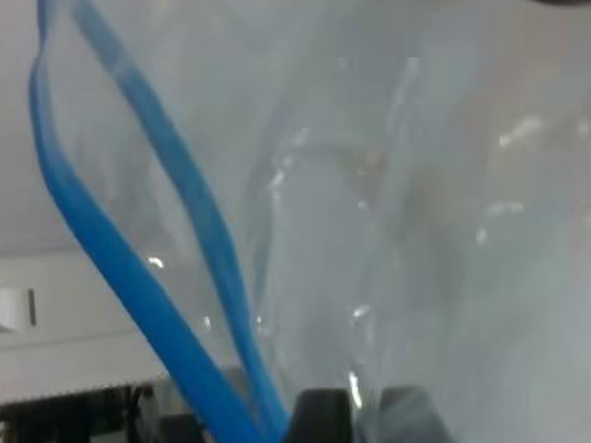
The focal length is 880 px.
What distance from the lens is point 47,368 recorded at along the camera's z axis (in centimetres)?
149.5

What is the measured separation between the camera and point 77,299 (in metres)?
1.479

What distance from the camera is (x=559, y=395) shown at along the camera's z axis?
26.8 centimetres

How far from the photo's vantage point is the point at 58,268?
58.04 inches

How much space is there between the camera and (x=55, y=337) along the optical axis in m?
1.490

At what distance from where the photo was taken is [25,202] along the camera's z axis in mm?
947

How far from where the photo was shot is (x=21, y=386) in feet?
4.936
